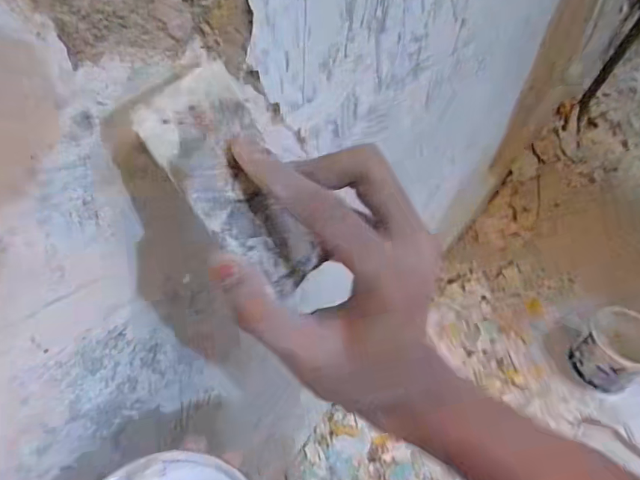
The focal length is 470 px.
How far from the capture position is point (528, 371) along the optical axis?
807 mm

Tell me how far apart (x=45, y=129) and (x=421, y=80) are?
338mm

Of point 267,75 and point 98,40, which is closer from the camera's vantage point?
point 98,40

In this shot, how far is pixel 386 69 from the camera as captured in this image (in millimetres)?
354

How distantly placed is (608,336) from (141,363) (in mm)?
857

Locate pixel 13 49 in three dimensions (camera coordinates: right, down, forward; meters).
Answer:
(-0.091, -0.056, 0.138)

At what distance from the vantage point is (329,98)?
307mm

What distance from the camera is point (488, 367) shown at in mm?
788

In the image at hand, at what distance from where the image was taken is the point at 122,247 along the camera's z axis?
0.22 meters

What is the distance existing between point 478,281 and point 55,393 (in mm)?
746

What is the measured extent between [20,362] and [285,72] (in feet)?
0.62

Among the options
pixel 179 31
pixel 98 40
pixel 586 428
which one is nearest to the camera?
pixel 98 40

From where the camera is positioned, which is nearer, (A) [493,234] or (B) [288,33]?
(B) [288,33]

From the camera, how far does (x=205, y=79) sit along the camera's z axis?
0.600 feet

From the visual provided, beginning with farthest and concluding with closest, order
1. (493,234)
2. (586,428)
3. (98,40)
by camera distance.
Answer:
(493,234) → (586,428) → (98,40)

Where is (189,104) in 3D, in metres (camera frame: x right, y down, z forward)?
(-0.050, -0.052, 0.179)

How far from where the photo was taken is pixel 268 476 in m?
0.66

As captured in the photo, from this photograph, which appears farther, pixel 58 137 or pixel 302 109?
pixel 302 109

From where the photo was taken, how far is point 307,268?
224 mm

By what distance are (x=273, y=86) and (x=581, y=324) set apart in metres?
0.80

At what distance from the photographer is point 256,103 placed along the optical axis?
0.24m

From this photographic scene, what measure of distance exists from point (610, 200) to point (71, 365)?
134.1 centimetres

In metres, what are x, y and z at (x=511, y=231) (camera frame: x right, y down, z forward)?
(0.430, -0.020, 1.055)
